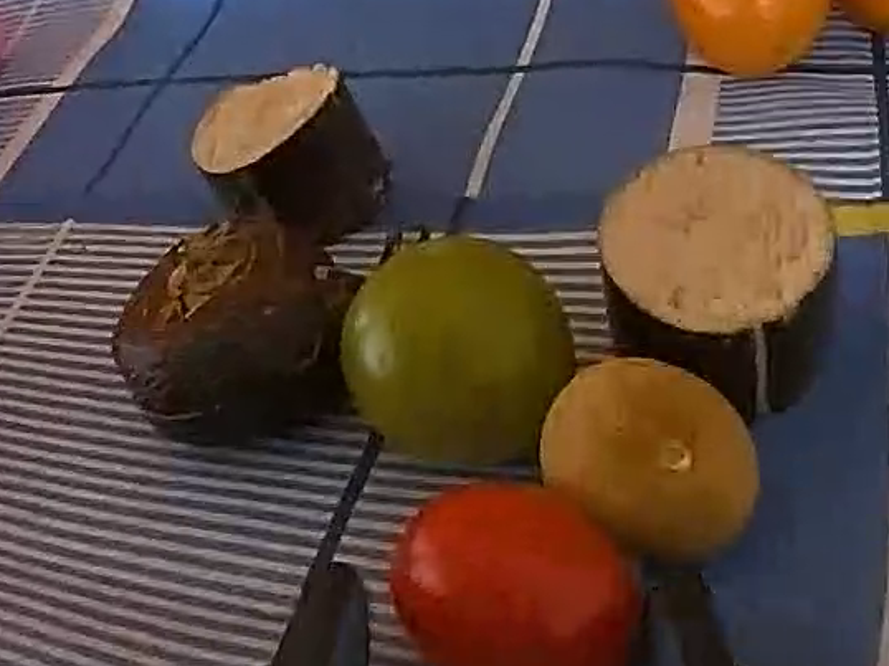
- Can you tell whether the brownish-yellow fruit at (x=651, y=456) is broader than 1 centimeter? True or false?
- True
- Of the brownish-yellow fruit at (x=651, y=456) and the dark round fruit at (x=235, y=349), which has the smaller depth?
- The brownish-yellow fruit
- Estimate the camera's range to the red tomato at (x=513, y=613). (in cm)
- 11.4 centimeters
